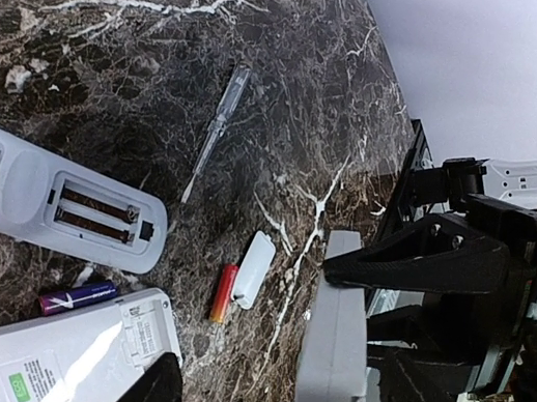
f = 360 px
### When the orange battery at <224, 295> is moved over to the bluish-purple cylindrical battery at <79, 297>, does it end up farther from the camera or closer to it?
Closer.

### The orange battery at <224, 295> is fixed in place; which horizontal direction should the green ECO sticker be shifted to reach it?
Right.

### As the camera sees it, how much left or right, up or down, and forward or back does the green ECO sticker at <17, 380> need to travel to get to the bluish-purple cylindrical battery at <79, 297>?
1.7 cm right, then 3.1 cm up, then 4.2 cm forward.

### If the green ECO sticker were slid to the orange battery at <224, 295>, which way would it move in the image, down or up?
Up.

